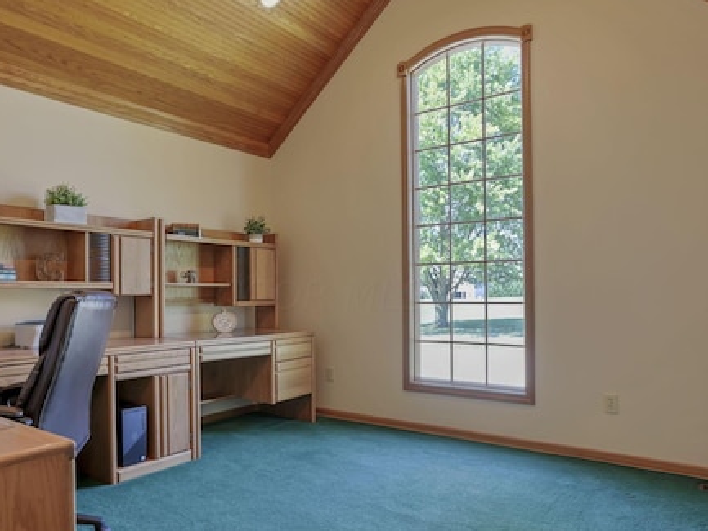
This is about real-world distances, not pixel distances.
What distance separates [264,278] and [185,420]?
5.49 feet

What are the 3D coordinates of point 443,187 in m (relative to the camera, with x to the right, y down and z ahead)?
(0.69, -0.61, 4.44)

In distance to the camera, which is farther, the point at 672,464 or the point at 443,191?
the point at 443,191

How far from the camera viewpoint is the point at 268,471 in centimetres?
336

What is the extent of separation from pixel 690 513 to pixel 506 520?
93 cm

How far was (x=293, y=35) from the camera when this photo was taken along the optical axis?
454 centimetres

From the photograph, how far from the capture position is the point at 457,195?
4.37 m

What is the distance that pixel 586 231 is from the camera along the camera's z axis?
3.76 m

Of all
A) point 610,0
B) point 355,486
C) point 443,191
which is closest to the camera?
point 355,486

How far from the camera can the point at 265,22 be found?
428cm

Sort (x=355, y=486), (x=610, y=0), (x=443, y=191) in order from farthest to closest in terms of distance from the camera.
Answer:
(x=443, y=191), (x=610, y=0), (x=355, y=486)

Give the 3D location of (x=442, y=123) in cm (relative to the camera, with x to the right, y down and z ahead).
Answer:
(69, -111, 449)

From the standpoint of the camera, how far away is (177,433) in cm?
348

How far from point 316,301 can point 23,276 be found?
7.74 feet

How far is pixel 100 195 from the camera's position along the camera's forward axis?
396cm

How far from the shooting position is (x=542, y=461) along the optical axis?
362cm

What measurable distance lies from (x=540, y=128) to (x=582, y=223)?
0.73 m

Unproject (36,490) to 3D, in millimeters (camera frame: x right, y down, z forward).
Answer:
(-589, 419, 978)

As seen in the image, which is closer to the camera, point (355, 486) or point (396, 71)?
point (355, 486)

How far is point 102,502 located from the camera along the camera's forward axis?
280cm

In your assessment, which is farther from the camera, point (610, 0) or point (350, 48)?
point (350, 48)

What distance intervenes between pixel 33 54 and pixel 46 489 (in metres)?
3.38

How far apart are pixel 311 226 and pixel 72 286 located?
217cm
